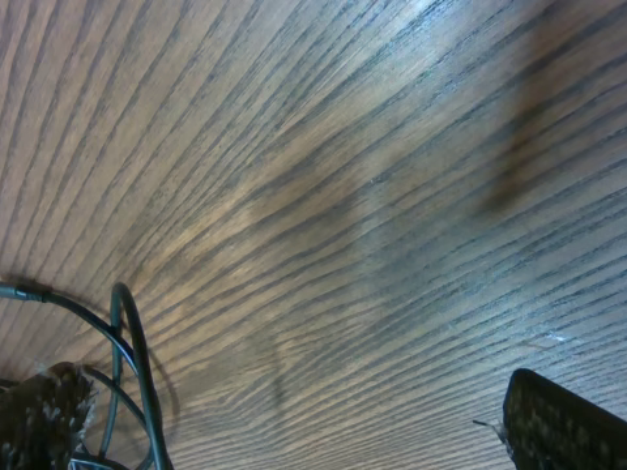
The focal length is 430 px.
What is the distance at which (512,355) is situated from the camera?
142mm

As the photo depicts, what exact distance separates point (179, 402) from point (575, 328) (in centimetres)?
19.0

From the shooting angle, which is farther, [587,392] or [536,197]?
[587,392]

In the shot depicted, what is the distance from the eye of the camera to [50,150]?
0.581ft

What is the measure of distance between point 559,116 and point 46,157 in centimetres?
19.2

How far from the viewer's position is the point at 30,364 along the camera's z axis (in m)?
0.269

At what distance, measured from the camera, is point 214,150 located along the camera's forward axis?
0.147 metres

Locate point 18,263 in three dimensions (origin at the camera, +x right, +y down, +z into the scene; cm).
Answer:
(-15.9, 1.5, 22.3)

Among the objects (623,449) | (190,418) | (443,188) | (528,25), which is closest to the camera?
(623,449)

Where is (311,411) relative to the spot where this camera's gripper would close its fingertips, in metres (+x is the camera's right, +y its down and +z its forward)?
(0.002, 0.045, 0.095)

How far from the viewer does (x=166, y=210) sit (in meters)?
0.168

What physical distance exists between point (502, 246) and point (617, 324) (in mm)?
40

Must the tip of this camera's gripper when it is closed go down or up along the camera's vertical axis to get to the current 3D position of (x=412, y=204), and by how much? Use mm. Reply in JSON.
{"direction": "up", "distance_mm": 44}

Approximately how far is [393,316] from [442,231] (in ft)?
0.124

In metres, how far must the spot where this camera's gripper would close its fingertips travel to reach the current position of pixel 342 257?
0.061

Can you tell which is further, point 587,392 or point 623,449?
point 587,392

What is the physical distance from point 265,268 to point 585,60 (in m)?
0.116

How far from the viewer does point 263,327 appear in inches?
6.97

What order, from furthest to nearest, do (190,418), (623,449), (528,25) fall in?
(190,418) → (528,25) → (623,449)

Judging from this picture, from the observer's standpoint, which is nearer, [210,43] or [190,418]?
[210,43]

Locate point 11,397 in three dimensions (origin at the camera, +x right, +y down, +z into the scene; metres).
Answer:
(-0.054, 0.029, 0.073)

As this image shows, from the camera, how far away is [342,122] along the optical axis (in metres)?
0.127

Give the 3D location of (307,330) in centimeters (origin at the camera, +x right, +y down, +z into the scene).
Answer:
(-0.2, 3.8, 16.9)

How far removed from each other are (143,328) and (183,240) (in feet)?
0.211

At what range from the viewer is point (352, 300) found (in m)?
0.155

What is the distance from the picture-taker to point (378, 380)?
167 mm

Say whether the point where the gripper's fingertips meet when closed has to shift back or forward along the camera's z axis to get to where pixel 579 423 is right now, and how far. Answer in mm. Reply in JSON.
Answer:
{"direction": "back", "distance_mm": 23}
